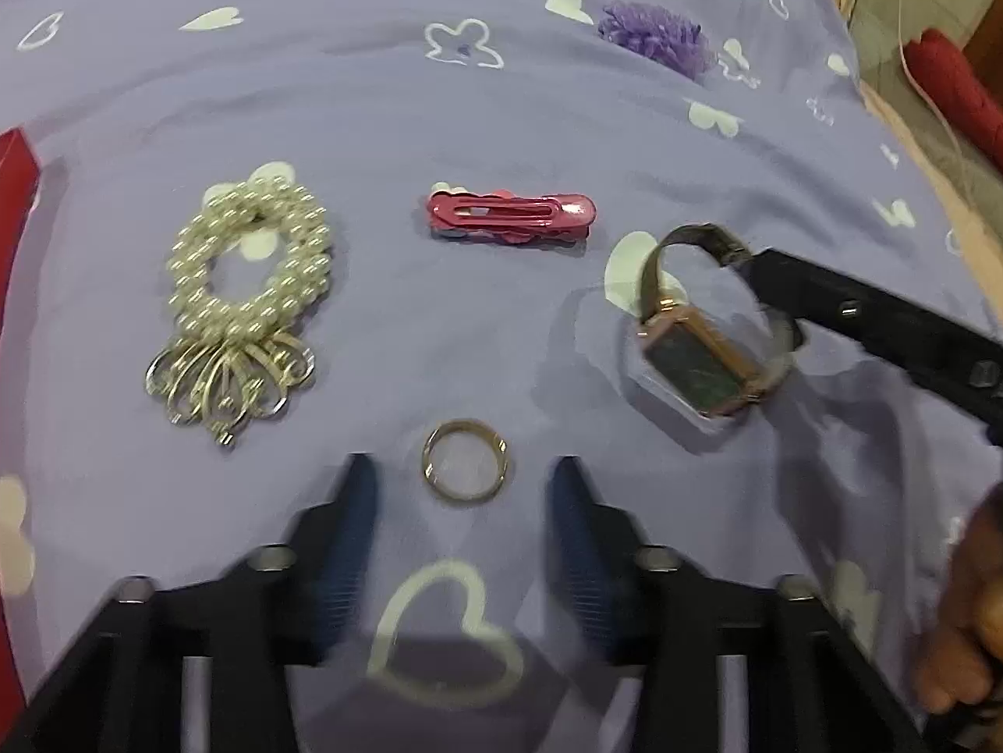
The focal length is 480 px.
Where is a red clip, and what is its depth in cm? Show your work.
Location: (501, 214)
Edges: (427, 209), (592, 222)
Size in the image = √((592 - 427)² + (222 - 209)²) = 166 px
True size ≈ 5.8 cm
Depth = focal length × true size / size in the image = 480 × 5.8 / 166 = 16.8 cm
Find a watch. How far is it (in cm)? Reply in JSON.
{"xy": [696, 359], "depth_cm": 12.4}
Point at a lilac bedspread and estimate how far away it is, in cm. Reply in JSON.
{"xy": [375, 14], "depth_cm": 21.9}
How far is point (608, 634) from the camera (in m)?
0.065
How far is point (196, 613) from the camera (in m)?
0.061
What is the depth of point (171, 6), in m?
0.195
